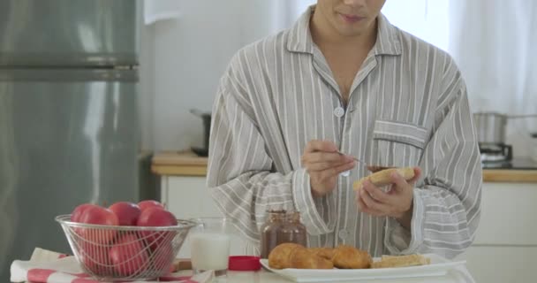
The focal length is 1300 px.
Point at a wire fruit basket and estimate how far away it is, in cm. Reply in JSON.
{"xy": [124, 248], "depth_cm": 234.0}
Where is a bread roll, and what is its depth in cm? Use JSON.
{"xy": [385, 177], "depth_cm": 259.4}
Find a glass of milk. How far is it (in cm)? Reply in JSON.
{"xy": [210, 245], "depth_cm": 244.4}
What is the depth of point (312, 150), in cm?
265.6
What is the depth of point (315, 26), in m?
3.077
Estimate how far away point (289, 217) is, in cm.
256.6
